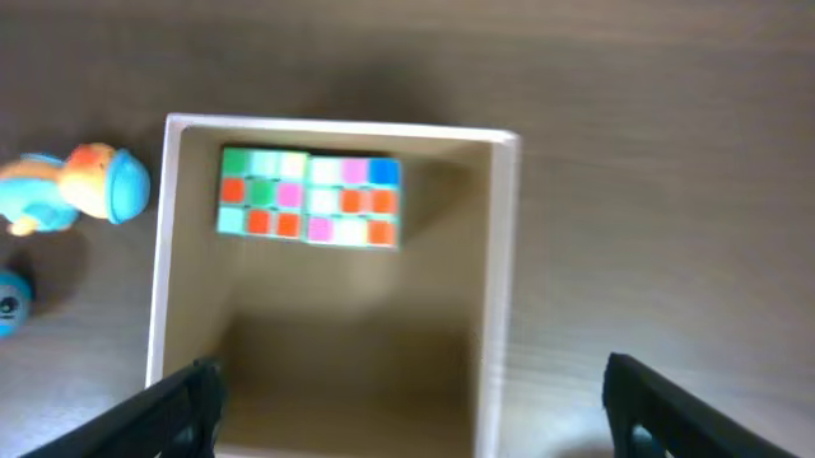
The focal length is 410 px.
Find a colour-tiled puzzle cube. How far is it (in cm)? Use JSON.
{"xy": [261, 197], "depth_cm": 26.7}
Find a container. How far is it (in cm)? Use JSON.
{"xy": [354, 335], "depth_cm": 31.8}
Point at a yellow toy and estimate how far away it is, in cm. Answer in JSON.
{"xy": [94, 185], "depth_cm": 28.7}
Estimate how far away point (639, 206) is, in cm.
31.1
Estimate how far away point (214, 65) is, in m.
0.335
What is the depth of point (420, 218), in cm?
31.8
